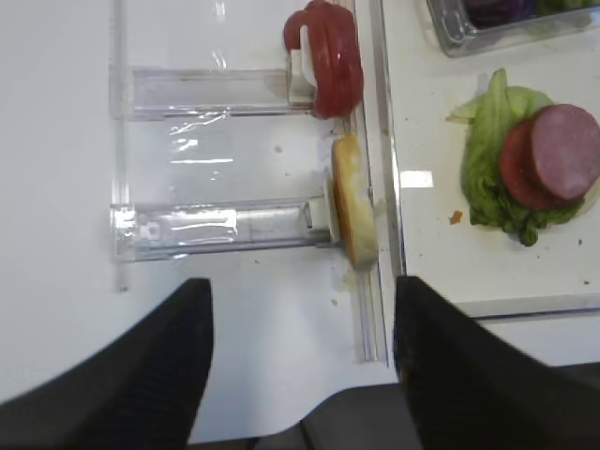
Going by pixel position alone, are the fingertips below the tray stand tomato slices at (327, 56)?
Yes.
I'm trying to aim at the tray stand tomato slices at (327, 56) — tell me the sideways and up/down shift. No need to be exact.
Right by 2 cm; up by 5 cm.
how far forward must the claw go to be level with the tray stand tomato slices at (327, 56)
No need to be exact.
21 cm.
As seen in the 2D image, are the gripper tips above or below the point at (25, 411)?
Above.
